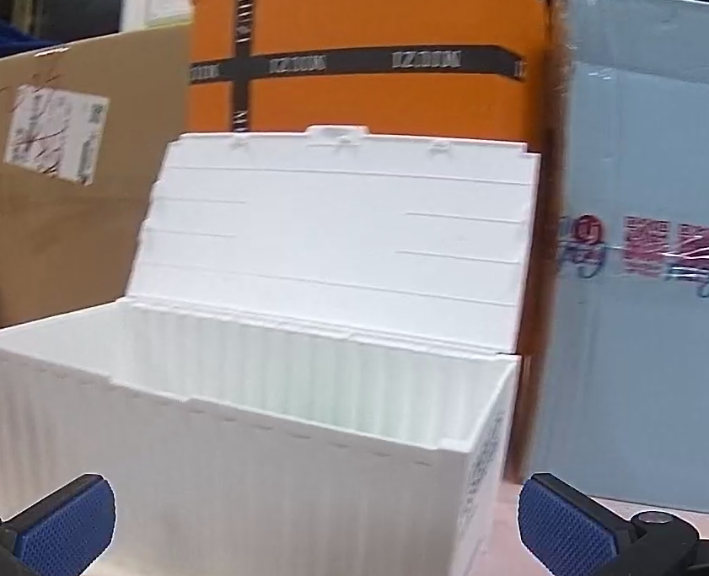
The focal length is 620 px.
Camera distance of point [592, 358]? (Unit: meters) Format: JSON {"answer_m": 0.319}
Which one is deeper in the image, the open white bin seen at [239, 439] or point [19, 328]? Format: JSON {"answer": "point [19, 328]"}
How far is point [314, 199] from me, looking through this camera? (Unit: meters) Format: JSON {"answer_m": 0.313}
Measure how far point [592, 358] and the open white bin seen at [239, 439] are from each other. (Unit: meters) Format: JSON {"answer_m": 0.209}
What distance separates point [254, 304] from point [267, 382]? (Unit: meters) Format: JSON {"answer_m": 0.039}
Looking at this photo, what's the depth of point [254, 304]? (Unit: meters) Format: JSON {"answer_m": 0.307}
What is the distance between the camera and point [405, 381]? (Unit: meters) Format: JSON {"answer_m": 0.278}
